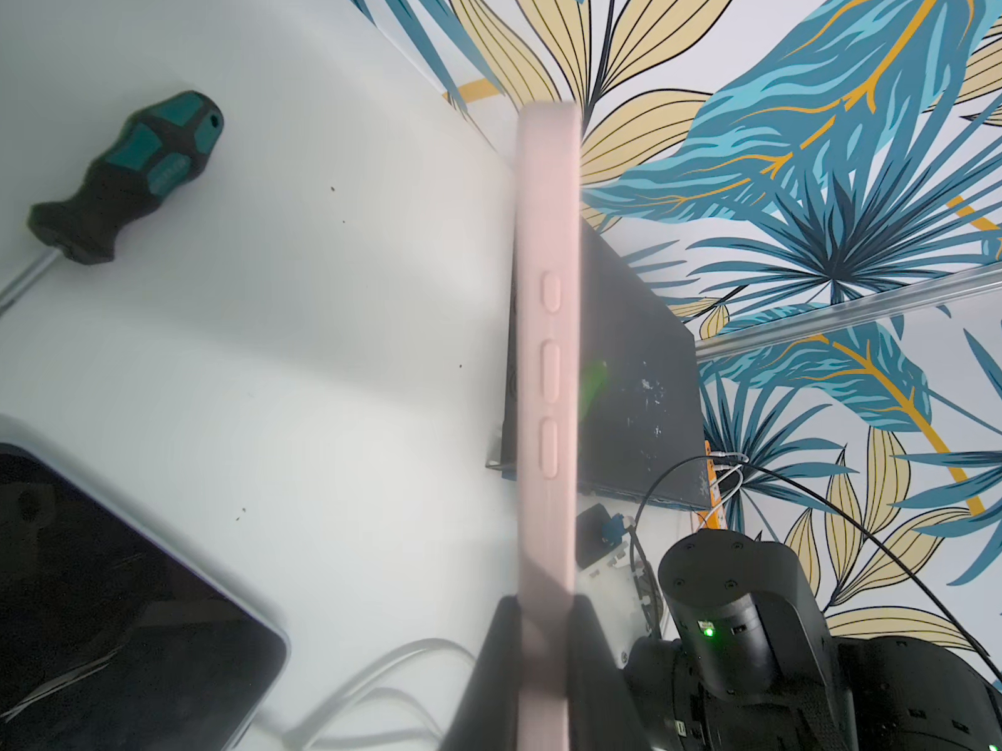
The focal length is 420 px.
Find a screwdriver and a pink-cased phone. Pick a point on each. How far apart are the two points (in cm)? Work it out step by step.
Screwdriver: at (161, 149), depth ≈ 19.1 cm
Pink-cased phone: at (553, 429), depth ≈ 7.5 cm
Gap across the image ≈ 20.5 cm
Depth gap = 19.1 - 7.5 = 11.6 cm
Distance = √(gap across the image² + depth gap²) = √(20.5² + 11.6²) = 23.6 cm
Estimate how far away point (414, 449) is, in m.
0.297
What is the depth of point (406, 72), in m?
0.370
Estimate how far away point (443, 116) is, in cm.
39.6
